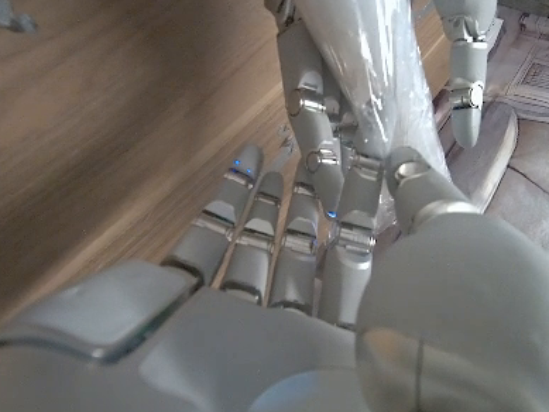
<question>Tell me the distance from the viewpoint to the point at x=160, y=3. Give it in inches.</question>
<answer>8.8 in.</answer>
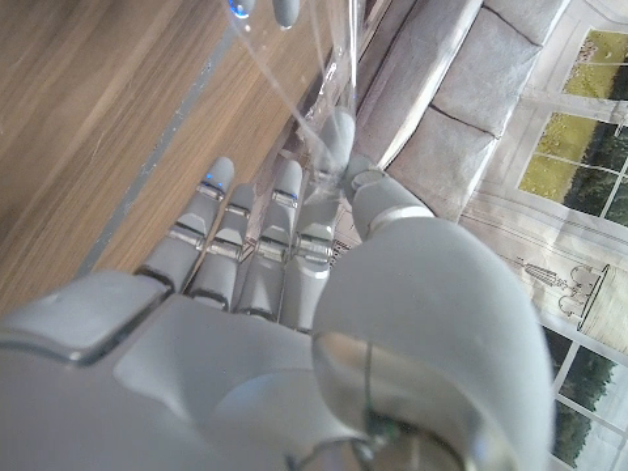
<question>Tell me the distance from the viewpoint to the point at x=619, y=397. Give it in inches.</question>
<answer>19.0 in.</answer>
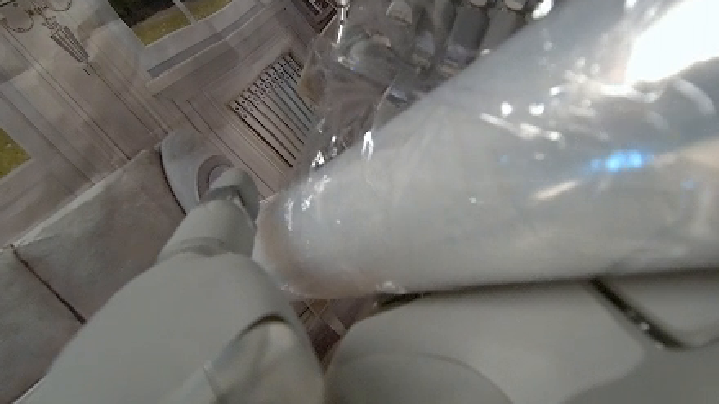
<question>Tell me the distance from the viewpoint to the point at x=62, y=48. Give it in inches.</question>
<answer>20.1 in.</answer>
